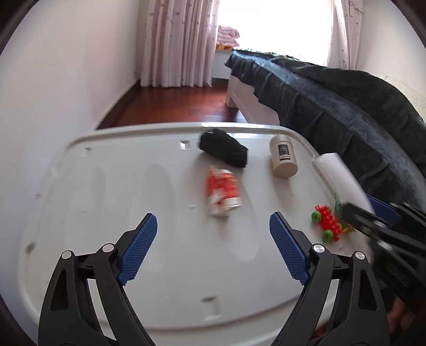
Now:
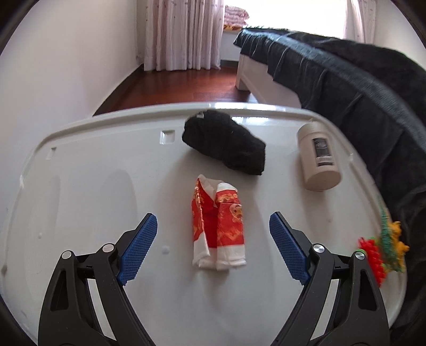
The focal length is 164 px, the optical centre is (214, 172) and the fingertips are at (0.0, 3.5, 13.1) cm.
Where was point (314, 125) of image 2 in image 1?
[281, 136]
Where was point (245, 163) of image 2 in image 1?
[235, 159]
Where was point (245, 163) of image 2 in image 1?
[236, 159]
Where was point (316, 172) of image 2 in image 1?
[279, 164]
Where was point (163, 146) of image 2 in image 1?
[183, 151]
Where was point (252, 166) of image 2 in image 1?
[240, 161]
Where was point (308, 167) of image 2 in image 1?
[275, 162]
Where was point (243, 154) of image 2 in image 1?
[235, 154]
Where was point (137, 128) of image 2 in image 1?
[162, 139]
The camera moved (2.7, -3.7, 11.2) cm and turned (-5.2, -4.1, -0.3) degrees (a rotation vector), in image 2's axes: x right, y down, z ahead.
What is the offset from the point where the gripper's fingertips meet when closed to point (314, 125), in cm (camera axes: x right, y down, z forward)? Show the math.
Match in image 1: (281, 136)
Lens distortion: too large to triangulate
Depth by eye ≈ 17.4 cm
Right of the camera ≈ 12.8 cm
Down from the camera ≈ -6.0 cm
From the fingertips = (right, down, depth) - fingertips = (12.8, -6.0, 17.4) - (0.0, 3.5, 13.1) = (12.8, -9.5, 4.3) cm
Would the fingertips close on that exact spot? no
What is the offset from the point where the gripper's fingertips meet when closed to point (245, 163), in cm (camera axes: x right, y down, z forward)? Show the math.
Match in image 1: (235, 159)
Lens distortion: small
With the camera's turn undone = (235, 159) rotated by (5.2, 4.1, 0.3) degrees = (247, 144)
Disparity in y = 144 - 163 = -19 px
Pixels from centre = 144 - 172 = -28 px
Depth = (focal length · move down - pixels from centre · move ahead) / disparity = (164 · (-3.7) - (-28) · 11.2) / (-19) = (-606.8 - (-313.6)) / (-19) = -293.2 / (-19) = 15.4 cm
Right of the camera = (x - centre x) · depth / focal length = (245 - 214) · 15.4 / 164 = 2.9 cm
Down from the camera = (y - centre y) · depth / focal length = (163 - 172) · 15.4 / 164 = -0.8 cm
From the fingertips = (right, down, depth) - fingertips = (2.9, -0.8, 15.4) - (0.0, 3.5, 13.1) = (2.9, -4.3, 2.3) cm
Would the fingertips close on that exact spot? no
